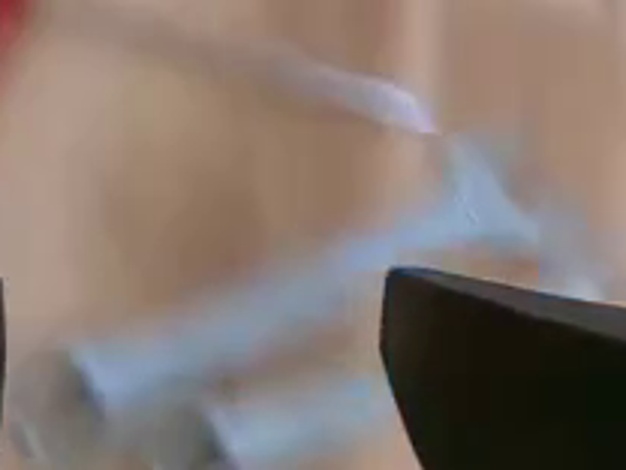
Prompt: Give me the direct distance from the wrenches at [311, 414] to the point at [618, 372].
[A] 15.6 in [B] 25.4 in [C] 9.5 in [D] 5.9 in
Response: D

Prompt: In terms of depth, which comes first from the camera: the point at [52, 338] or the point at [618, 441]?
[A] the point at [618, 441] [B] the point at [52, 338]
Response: A

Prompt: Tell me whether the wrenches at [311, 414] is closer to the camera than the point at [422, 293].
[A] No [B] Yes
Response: A

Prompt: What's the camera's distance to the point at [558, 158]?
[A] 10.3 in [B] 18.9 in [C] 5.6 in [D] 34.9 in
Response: A

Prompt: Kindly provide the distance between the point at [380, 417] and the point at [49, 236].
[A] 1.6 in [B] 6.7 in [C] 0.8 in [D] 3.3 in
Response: D

